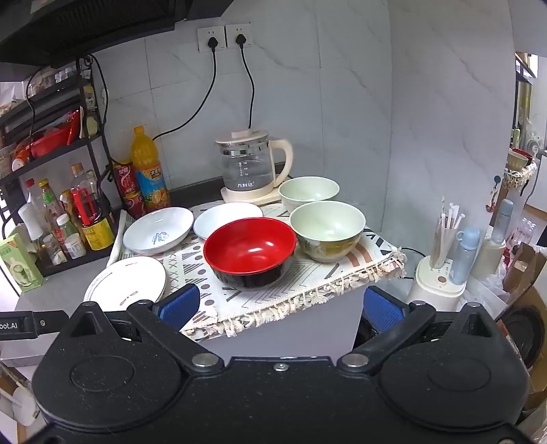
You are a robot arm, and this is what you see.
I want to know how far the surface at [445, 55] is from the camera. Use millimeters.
640 millimeters
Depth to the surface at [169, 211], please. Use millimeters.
680 millimeters
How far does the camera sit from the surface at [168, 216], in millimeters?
676 millimeters
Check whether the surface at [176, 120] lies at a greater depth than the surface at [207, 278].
Yes
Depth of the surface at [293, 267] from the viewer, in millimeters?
497 millimeters
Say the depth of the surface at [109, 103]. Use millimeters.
569 millimeters
